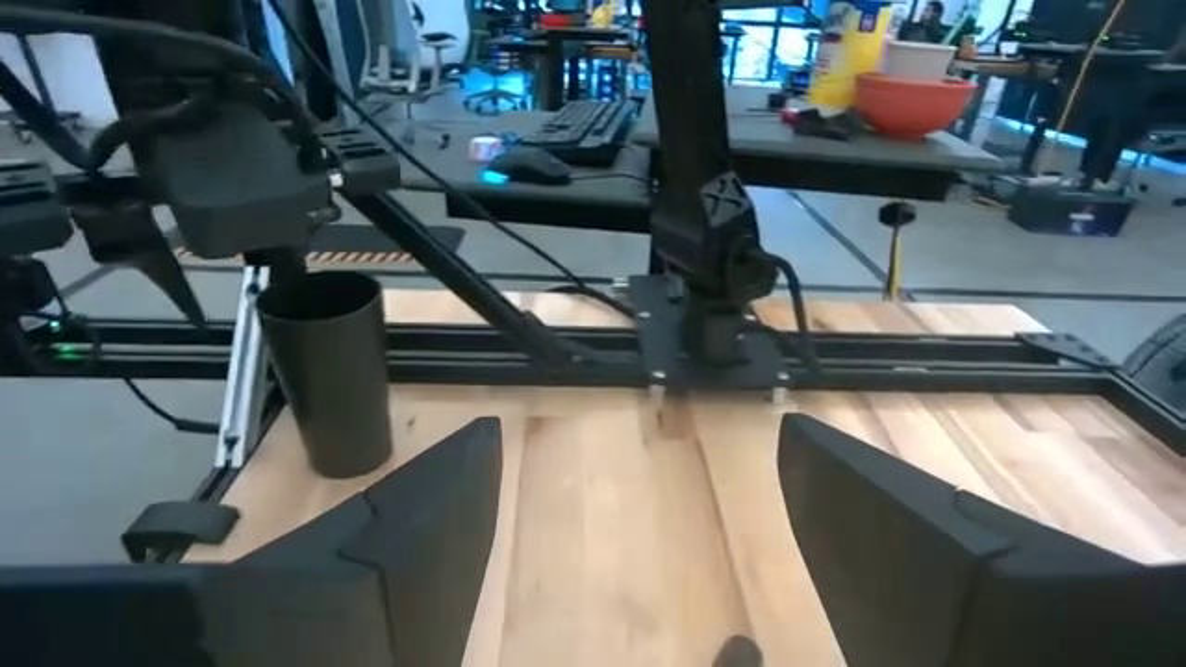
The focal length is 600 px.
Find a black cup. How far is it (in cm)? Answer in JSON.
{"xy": [334, 371], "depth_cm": 37.1}
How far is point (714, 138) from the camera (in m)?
0.43
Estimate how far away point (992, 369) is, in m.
0.55
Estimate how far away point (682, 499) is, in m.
0.41
